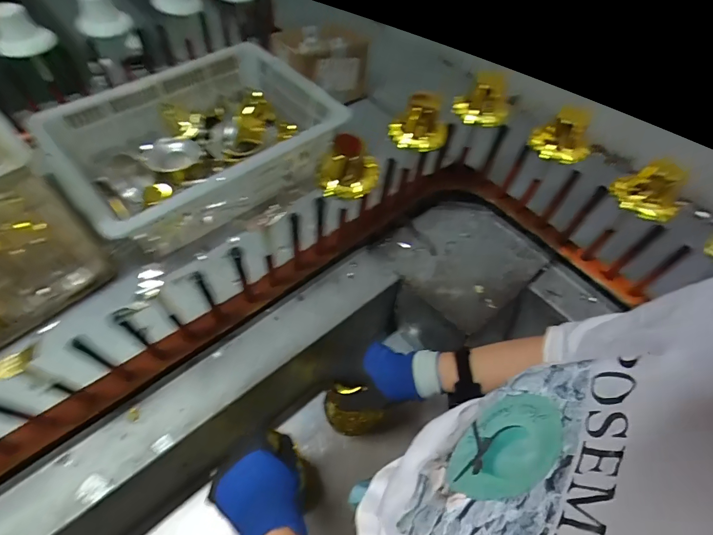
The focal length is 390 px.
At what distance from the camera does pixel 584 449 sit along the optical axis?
0.246 m

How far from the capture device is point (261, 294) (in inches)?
26.78

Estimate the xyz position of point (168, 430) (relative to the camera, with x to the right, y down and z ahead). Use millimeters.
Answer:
(-274, 238, 570)

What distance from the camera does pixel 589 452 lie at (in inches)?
9.55

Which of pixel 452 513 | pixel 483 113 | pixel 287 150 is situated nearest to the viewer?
pixel 452 513

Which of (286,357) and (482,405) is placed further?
(286,357)

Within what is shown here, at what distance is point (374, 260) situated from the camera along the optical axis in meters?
0.780

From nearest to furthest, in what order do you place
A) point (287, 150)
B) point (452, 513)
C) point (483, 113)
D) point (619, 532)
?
1. point (619, 532)
2. point (452, 513)
3. point (483, 113)
4. point (287, 150)

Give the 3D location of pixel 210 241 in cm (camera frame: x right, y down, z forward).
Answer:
(-29.1, -5.2, 77.7)

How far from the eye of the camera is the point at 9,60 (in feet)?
2.531

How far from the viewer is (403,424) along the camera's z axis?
2.416 ft

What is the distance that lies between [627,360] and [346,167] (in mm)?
399

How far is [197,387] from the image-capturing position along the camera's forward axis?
0.603 m

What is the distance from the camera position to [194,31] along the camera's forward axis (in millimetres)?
955

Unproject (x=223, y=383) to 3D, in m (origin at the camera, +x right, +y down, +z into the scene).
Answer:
(-0.214, 0.187, 0.625)

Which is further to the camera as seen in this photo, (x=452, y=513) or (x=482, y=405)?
(x=482, y=405)

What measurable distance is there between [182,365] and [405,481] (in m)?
0.397

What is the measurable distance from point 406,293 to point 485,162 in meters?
0.379

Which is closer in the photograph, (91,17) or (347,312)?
(347,312)

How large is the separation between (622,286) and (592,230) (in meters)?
0.122

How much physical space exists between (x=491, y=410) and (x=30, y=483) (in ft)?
1.988

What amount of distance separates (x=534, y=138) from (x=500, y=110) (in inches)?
3.10

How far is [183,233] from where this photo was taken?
0.719 metres
